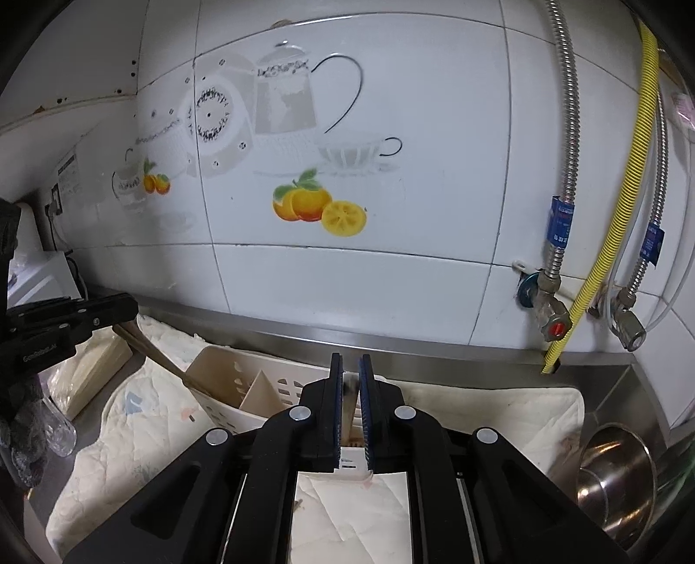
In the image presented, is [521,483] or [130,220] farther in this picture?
[130,220]

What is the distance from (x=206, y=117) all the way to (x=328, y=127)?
14.9cm

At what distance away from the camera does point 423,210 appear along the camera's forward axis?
235mm

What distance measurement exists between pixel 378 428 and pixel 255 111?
0.285 metres

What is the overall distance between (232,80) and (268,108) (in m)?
0.062

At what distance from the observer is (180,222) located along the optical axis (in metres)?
0.305

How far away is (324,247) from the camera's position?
0.281 m

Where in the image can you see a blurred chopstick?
[349, 406]

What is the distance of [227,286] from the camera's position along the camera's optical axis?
34.4 centimetres

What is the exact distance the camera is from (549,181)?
183mm

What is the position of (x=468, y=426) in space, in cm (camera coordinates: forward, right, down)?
(30.1, 16.4, 17.6)

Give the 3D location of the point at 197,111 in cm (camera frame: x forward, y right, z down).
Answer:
(21.8, -17.2, -21.3)

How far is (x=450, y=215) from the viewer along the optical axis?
231mm

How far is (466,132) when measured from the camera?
18.6 cm

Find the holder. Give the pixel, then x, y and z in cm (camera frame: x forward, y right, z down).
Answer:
[219, 372], at (26.9, -14.4, 8.8)

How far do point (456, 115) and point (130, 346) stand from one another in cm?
68.0

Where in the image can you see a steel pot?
(617, 473)

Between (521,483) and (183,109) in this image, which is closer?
(521,483)

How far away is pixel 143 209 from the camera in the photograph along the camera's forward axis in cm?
30.8

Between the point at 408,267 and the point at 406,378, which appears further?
the point at 406,378
